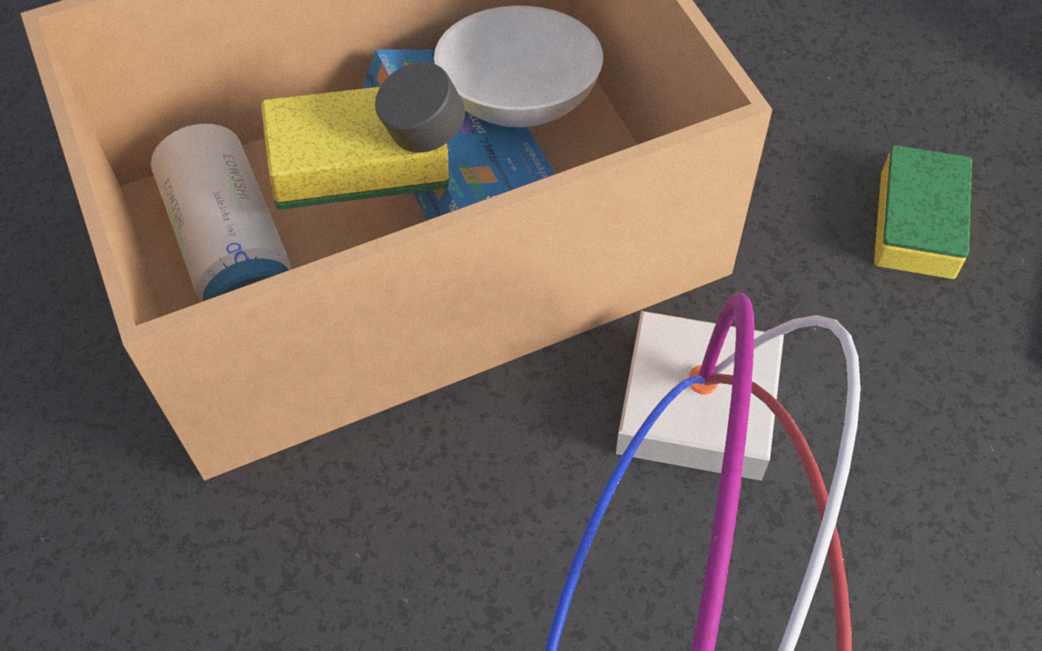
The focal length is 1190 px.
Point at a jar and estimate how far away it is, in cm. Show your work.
Pixel: (216, 210)
Endpoints: (171, 222), (260, 190)
Size in the image = √((260 - 171)² + (222 - 190)²) = 95 px
True size ≈ 6.2 cm
Distance from the camera = focal length · true size / size in the image = 1190 · 6.2 / 95 = 77.7 cm
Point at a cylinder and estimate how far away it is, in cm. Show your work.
Pixel: (420, 107)
Endpoints: (396, 71), (444, 143)
Size in the image = √((444 - 396)² + (143 - 71)²) = 87 px
True size ≈ 5.5 cm
Distance from the camera = focal length · true size / size in the image = 1190 · 5.5 / 87 = 75.2 cm
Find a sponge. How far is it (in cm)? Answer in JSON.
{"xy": [341, 151], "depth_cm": 74.4}
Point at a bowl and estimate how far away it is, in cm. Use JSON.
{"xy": [520, 63], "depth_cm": 86.8}
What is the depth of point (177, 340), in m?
0.62
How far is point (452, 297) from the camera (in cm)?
70.0
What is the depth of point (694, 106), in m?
0.76
